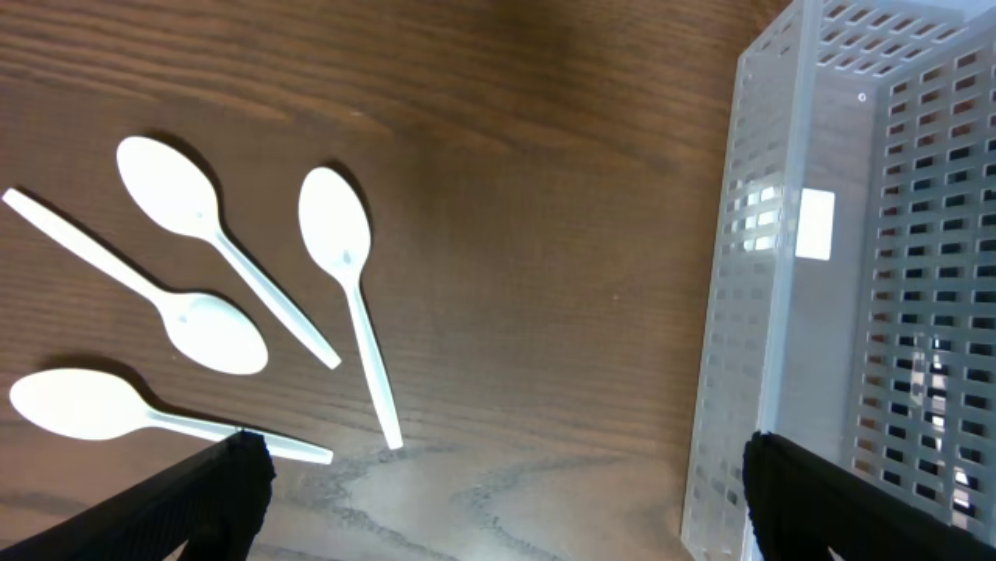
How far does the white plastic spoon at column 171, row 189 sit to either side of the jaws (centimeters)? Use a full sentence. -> Laterally, the white plastic spoon at column 171, row 189 lies away from the gripper tips by 18.8cm left.
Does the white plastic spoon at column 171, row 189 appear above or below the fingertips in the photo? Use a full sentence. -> The white plastic spoon at column 171, row 189 appears above the fingertips in the photo.
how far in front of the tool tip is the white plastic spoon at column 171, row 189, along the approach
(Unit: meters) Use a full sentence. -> For the fingertips to be even with the white plastic spoon at column 171, row 189, the arm must advance 0.209m.
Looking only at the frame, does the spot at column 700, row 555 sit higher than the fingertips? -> No.
